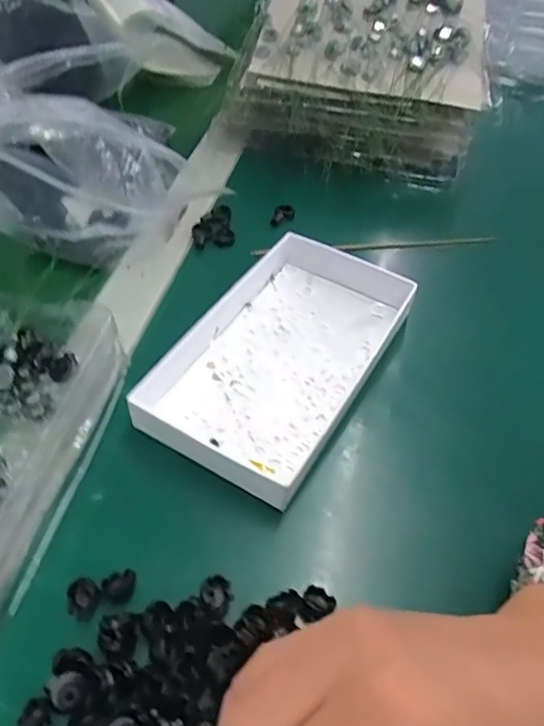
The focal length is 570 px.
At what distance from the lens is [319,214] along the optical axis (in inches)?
20.97

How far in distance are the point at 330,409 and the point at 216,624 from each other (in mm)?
137

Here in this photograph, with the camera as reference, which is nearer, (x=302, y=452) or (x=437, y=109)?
(x=302, y=452)

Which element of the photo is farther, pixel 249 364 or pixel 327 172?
pixel 327 172

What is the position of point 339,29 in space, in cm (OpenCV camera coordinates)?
(5.9, -29.1, 49.4)

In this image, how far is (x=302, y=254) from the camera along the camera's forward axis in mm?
404

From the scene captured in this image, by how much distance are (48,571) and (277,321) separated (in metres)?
0.200

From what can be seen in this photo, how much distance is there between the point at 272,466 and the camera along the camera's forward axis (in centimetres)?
30.5

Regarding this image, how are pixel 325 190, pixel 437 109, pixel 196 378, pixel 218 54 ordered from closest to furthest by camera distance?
pixel 196 378 → pixel 437 109 → pixel 325 190 → pixel 218 54

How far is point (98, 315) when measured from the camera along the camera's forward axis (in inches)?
12.72

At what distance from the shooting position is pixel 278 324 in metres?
0.376

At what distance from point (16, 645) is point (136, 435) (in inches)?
4.47

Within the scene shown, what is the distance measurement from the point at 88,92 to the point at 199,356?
0.386 metres

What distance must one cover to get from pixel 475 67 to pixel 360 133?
113 millimetres

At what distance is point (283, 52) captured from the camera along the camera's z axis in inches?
19.07

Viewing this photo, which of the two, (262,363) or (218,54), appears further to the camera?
(218,54)

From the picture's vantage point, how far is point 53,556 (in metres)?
0.274

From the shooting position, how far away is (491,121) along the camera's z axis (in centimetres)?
47.4

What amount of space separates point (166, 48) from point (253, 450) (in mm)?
485

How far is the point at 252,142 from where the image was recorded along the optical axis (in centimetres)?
50.8

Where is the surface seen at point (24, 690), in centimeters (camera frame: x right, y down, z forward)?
(-10.4, 13.7, 23.7)

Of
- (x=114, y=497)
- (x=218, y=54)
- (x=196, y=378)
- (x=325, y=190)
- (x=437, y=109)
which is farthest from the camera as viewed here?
(x=218, y=54)

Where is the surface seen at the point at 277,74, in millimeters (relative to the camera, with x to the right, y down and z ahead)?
(4, -239, 470)
